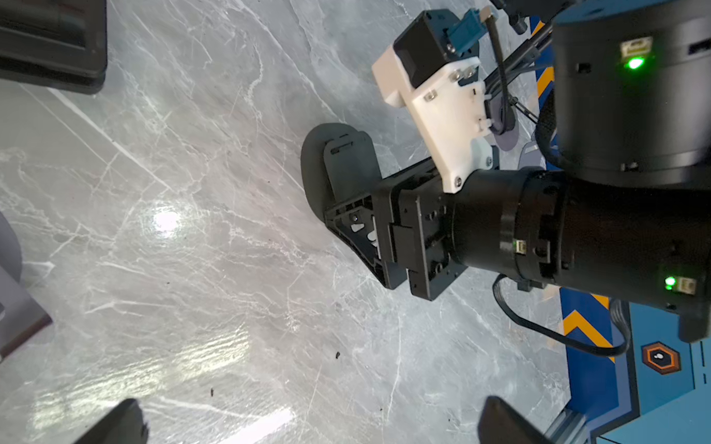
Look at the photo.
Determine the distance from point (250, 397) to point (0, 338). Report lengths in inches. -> 5.5 in.
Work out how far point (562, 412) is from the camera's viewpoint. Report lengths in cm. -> 64.7 cm.
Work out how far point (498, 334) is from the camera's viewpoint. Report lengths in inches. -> 18.3 in.
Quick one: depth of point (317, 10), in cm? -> 28.6 cm.
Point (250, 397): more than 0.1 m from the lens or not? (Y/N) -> Y.
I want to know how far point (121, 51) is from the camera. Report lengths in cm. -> 18.2 cm.
